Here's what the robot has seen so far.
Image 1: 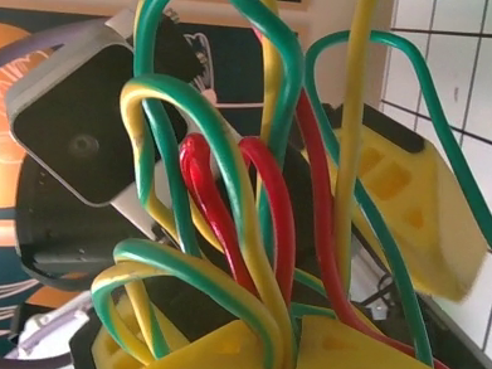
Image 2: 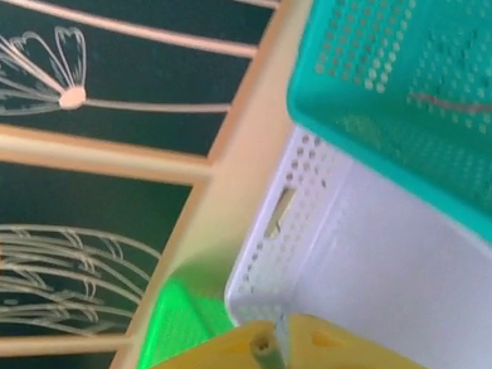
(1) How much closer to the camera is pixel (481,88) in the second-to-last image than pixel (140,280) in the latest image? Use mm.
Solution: 227 mm
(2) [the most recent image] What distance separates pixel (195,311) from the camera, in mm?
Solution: 613 mm
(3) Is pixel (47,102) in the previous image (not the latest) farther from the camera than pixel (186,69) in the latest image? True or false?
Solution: False
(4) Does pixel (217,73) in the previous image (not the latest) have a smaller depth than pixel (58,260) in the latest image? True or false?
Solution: False
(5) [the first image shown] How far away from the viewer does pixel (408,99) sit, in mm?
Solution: 626 mm
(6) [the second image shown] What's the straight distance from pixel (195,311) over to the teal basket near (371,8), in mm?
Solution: 398 mm
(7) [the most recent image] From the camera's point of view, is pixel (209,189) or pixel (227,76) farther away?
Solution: Pixel (209,189)
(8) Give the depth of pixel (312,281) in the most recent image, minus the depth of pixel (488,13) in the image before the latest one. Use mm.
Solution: 99 mm
